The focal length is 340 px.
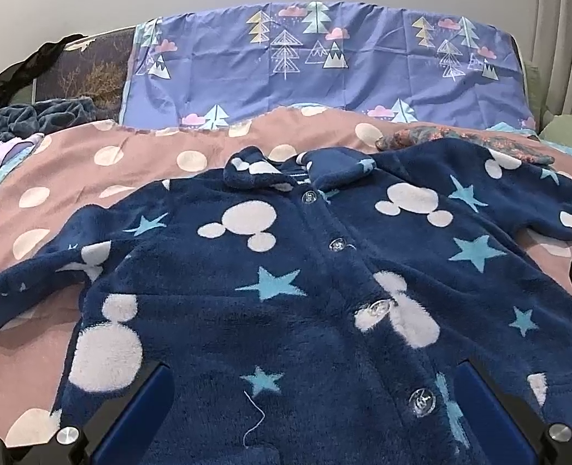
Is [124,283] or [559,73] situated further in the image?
[559,73]

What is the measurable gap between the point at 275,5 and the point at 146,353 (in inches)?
46.69

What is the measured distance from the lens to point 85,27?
1.030m

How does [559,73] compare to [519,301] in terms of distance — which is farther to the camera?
[559,73]

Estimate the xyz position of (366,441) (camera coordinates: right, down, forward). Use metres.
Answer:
(0.042, 0.111, 0.151)

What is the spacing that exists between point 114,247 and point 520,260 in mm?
376

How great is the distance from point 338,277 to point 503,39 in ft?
4.565

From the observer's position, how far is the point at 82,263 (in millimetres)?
254

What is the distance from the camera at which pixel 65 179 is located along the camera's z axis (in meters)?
0.572

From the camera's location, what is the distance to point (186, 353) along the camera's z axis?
7.99 inches

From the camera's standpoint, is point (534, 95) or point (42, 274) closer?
point (42, 274)

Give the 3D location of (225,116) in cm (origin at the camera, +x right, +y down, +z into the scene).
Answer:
(-19.4, -36.8, 100.5)

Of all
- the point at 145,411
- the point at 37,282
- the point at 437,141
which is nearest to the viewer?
the point at 145,411

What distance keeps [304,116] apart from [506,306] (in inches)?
25.94

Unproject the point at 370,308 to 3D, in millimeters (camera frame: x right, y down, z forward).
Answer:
(60, 54, 230)

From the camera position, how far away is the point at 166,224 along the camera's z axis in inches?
13.46

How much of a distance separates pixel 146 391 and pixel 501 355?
0.222 m

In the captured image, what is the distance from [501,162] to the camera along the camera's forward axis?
38.5 cm

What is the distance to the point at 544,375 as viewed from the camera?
0.549 feet

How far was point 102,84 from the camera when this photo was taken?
3.309ft

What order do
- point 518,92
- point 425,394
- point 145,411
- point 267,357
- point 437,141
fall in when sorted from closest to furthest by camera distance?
1. point 145,411
2. point 425,394
3. point 267,357
4. point 437,141
5. point 518,92

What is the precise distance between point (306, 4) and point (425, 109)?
558mm

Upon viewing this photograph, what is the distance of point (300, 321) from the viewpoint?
230 millimetres
